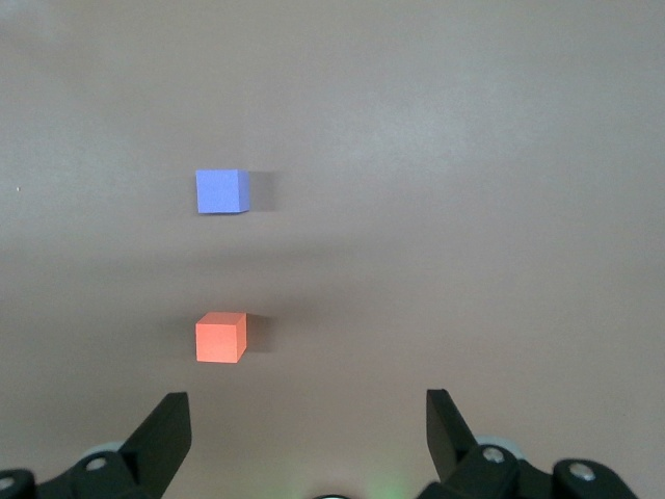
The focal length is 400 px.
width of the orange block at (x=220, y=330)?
From the image, the width of the orange block at (x=220, y=330) is estimated at 7.3 cm.
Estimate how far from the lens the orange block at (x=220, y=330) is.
The photo places the orange block at (x=220, y=330) at a depth of 60.4 cm.
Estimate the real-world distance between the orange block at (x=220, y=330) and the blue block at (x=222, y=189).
The direct distance between the orange block at (x=220, y=330) and the blue block at (x=222, y=189) works out to 20.9 cm.
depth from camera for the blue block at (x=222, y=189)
Seen from the camera, the blue block at (x=222, y=189) lies at a depth of 56.7 cm.
